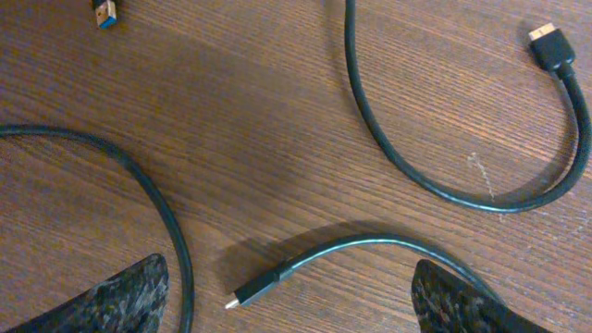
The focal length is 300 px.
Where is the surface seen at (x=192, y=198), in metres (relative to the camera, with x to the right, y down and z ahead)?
(-0.055, 0.016, 0.157)

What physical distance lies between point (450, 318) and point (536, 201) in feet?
0.404

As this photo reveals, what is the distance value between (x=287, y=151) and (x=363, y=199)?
49 millimetres

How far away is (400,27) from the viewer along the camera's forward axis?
0.196 m

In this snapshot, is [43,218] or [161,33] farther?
[161,33]

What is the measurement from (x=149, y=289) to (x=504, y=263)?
0.168 metres

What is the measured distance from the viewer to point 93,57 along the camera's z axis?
0.587 ft

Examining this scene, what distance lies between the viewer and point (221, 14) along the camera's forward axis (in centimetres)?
19.1

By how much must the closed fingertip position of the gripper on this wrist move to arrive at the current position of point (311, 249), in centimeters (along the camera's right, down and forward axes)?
(0.8, 0.7, 5.5)

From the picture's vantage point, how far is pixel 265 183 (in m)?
0.161

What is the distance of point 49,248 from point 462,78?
0.819 feet

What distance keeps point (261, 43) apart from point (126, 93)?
3.34 inches

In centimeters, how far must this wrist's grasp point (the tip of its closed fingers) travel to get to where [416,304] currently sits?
4.3

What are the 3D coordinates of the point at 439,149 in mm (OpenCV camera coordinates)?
(82, -10, 173)

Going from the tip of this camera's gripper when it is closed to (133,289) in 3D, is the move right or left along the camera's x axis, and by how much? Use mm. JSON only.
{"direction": "left", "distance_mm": 40}

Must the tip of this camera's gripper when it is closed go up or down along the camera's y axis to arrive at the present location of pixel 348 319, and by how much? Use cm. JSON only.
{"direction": "down", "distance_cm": 4.0}

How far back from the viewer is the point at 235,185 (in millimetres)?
160

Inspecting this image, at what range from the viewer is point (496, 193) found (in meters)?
0.166

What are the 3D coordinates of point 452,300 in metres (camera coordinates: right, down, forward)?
(0.040, 0.034, 0.077)

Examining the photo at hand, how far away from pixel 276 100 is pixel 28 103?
0.141 m

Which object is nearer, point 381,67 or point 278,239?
point 278,239

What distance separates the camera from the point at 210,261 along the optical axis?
0.489 ft

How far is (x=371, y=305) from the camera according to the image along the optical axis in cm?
14.7

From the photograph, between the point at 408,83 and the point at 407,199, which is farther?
the point at 408,83

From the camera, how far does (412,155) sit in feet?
0.558
